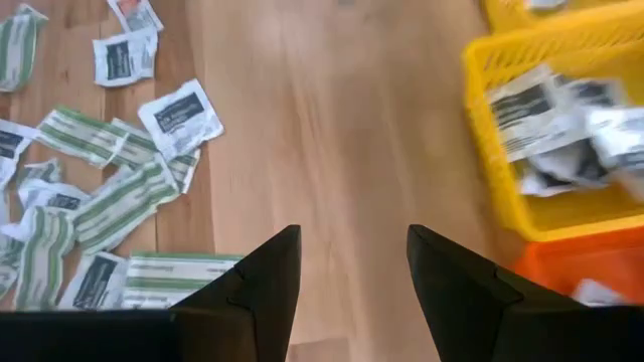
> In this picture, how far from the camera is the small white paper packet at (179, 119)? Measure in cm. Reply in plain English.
Close to 25.5cm.
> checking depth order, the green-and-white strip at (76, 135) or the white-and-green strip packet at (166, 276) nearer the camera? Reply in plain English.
That's the white-and-green strip packet.
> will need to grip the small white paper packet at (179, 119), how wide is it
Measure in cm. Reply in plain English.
Around 5.2cm, I'd say.
